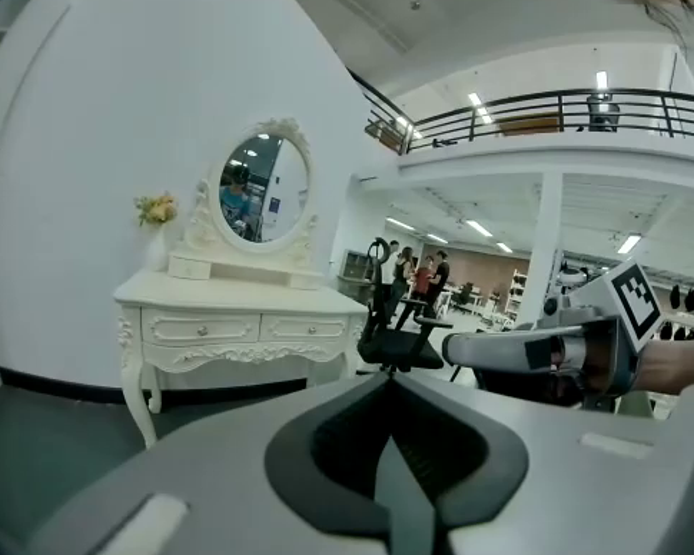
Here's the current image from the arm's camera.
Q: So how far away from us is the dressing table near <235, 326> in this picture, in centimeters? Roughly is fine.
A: It's about 73 centimeters away.
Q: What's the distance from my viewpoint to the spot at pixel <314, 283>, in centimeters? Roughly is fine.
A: Roughly 116 centimeters.
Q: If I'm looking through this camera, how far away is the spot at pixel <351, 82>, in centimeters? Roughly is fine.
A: Roughly 111 centimeters.
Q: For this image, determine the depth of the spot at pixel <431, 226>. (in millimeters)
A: 4727 millimeters.
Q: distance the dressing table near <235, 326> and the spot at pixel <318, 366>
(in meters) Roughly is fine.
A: Around 0.82 meters.
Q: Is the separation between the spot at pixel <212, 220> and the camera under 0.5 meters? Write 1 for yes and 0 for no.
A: 0
